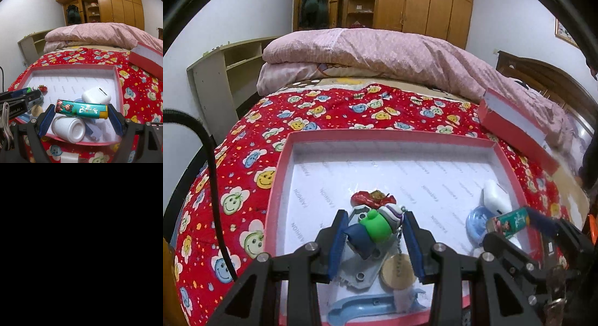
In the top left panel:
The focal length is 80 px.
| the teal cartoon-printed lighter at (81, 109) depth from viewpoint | 4.1 in |
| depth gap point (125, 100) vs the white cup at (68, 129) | 2.6 in |
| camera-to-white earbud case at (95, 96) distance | 5.4 in |
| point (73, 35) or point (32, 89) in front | Point (32, 89) |
